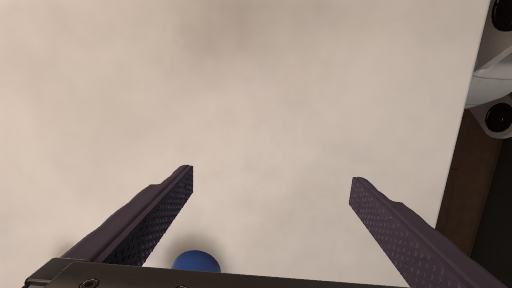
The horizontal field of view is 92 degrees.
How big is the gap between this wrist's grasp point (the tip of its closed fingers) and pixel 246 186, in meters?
0.216

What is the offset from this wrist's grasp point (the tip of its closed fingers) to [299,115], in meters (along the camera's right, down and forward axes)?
(0.055, -0.078, 0.182)

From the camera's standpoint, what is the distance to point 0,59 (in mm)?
384

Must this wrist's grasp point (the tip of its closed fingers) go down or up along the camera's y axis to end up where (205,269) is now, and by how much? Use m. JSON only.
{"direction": "down", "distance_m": 0.173}

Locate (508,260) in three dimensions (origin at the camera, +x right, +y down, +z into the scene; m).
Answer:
(1.076, 0.496, 1.062)

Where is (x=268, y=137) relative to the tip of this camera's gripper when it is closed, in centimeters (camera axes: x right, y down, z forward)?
(0.7, -4.4, 19.1)

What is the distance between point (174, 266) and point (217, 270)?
0.073 m

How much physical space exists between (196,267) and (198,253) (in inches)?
1.33

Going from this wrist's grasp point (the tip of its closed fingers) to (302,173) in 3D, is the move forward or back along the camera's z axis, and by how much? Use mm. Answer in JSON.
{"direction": "forward", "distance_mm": 202}

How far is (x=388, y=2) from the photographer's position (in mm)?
350

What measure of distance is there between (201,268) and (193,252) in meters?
0.040

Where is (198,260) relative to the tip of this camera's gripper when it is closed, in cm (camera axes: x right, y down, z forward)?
(-11.0, 16.3, 21.5)

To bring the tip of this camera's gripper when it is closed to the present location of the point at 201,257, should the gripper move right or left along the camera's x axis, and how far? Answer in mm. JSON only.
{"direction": "left", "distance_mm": 107}

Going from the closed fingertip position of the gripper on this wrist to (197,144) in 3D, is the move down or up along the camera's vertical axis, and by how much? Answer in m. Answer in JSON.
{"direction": "up", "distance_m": 0.033}

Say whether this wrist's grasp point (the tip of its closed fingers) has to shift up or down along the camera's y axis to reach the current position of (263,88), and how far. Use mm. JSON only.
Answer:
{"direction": "up", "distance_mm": 118}

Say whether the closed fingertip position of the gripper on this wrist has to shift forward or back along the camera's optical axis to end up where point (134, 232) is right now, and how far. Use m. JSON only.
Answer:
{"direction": "back", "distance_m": 0.094}

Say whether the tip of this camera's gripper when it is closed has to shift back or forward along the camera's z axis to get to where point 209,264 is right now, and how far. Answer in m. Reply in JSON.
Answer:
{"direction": "forward", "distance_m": 0.220}

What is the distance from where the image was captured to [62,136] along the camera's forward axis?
0.408 m

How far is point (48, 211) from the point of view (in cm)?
43.8

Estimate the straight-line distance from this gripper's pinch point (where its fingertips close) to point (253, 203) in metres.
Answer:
0.227
